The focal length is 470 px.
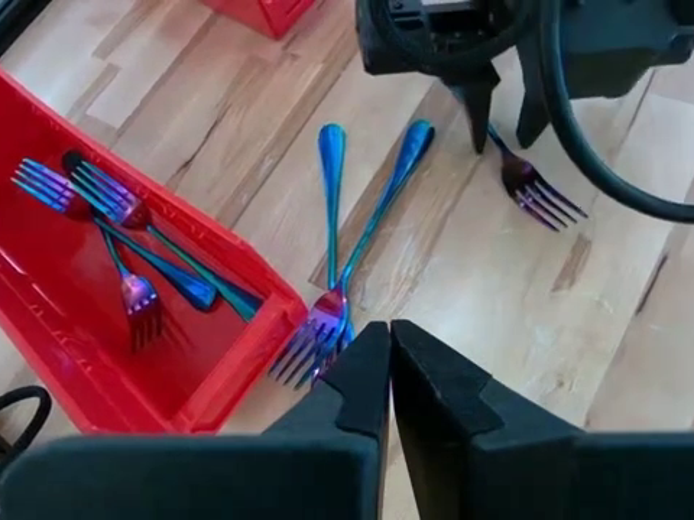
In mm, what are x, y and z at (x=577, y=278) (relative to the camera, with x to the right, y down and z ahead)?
(135, 11, 271)

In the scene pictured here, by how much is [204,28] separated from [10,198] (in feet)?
0.704

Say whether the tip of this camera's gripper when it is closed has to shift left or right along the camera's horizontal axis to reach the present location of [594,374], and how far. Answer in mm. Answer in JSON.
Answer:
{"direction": "right", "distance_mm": 124}

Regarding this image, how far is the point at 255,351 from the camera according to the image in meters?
0.250

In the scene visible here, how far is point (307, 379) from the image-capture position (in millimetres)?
283

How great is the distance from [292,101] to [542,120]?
0.183 meters

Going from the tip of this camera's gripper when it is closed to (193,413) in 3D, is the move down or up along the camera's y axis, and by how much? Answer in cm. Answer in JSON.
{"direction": "down", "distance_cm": 5.9}

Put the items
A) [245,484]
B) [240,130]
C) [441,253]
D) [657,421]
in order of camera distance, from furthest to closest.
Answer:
1. [240,130]
2. [441,253]
3. [657,421]
4. [245,484]

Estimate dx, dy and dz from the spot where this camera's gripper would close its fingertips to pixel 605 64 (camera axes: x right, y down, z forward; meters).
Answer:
(0.103, -0.107, 0.096)

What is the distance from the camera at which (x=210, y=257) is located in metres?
0.323

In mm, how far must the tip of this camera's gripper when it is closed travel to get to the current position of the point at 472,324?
178

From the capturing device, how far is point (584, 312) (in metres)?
0.264

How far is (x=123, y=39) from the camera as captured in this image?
1.412ft

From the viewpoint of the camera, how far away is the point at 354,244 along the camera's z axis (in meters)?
0.309

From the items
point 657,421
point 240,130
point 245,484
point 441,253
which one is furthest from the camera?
point 240,130

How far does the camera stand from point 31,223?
36.5 centimetres

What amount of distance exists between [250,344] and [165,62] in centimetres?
29.1

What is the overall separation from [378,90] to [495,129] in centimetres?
9.2

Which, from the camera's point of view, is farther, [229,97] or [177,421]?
[229,97]

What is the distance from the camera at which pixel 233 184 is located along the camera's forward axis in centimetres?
34.6

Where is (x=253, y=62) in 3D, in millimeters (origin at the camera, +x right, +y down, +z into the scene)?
(-77, -162, 386)

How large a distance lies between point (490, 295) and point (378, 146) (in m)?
0.131

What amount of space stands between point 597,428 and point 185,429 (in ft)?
0.702

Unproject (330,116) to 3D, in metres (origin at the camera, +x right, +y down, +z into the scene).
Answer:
(-0.012, -0.107, 0.350)

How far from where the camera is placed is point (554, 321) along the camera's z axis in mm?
266

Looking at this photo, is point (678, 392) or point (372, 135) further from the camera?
point (372, 135)
